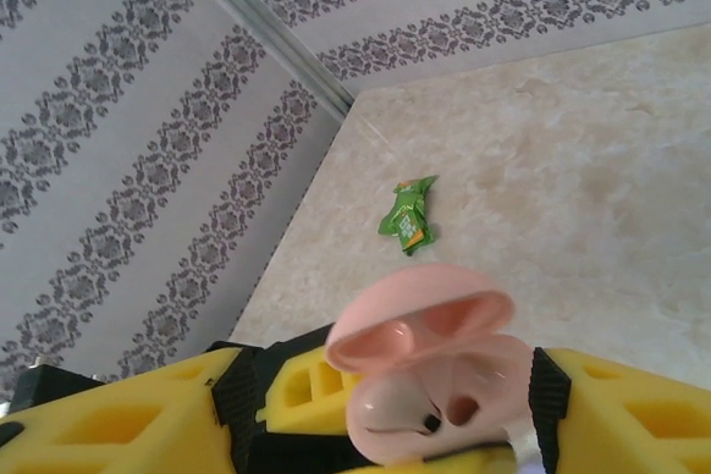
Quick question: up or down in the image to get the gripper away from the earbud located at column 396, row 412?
Up
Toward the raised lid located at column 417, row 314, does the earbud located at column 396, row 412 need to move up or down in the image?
Up
